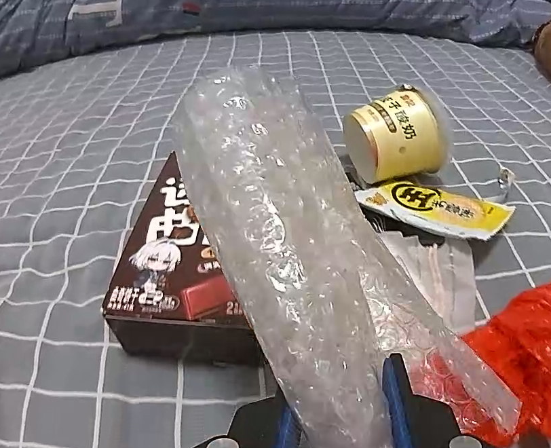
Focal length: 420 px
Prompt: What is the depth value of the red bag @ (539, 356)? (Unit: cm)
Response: 16.1 cm

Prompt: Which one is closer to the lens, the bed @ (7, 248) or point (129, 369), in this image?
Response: point (129, 369)

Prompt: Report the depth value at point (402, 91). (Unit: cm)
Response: 33.4 cm

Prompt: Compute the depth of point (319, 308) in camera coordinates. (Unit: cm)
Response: 9.8 cm

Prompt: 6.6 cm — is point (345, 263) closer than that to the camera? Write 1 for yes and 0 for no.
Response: 0

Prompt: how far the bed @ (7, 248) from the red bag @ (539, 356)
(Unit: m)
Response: 0.399 m

